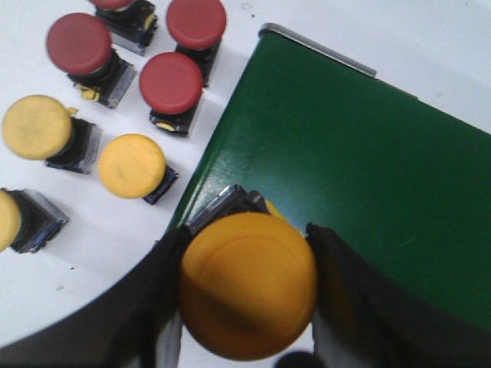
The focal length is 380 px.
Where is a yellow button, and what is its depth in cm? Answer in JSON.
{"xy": [247, 293], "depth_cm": 9.9}
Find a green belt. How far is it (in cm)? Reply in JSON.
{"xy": [361, 168], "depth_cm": 23.9}
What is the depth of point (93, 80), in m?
0.255
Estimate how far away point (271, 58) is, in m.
0.242
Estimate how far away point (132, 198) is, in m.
0.220
